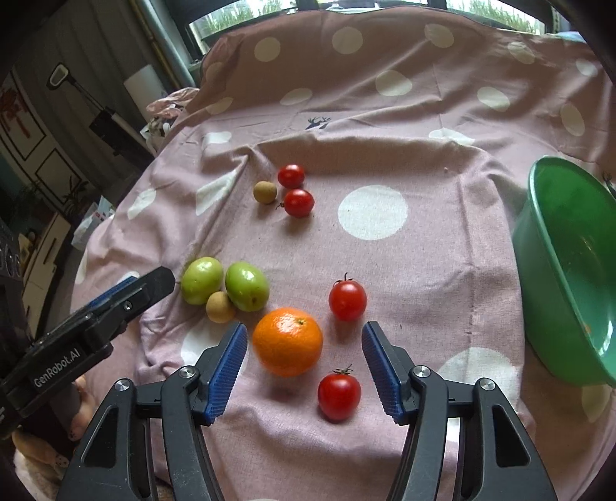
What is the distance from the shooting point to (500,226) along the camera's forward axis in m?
0.14

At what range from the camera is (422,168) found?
0.710 ft

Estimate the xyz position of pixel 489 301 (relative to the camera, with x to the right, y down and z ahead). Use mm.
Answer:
(128, 26, 129)

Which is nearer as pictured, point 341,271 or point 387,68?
point 341,271

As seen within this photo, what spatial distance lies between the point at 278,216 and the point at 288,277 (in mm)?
74

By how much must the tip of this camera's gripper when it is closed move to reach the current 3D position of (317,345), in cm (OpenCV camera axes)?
(0.5, 1.2, 0.8)

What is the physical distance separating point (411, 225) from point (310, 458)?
19.8 centimetres

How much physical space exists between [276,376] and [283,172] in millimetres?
203

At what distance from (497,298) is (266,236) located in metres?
0.21

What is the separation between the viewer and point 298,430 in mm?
111

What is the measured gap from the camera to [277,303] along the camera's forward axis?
7.64 inches

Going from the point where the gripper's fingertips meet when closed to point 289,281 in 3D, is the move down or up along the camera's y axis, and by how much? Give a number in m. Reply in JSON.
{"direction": "up", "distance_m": 0.023}

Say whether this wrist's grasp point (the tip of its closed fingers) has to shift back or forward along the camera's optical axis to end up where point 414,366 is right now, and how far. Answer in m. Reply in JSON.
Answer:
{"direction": "back", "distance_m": 0.050}

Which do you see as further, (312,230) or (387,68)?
(387,68)

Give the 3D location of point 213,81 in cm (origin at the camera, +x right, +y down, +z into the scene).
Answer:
(-23.4, -45.6, 42.9)

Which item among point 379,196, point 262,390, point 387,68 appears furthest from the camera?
point 387,68

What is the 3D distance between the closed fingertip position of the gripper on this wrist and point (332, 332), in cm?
4.7

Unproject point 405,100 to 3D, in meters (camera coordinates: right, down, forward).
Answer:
(0.160, -0.269, 0.297)

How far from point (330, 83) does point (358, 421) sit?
1.713 ft

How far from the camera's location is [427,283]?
163 mm

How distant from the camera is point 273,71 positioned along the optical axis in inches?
15.83

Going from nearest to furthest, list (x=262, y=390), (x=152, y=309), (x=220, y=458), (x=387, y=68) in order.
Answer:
(x=220, y=458)
(x=262, y=390)
(x=152, y=309)
(x=387, y=68)

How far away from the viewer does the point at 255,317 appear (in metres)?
0.19

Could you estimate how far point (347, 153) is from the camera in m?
0.24

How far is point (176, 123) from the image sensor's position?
0.46 m

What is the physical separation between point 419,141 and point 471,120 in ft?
0.57

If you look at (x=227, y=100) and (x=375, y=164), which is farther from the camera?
(x=227, y=100)
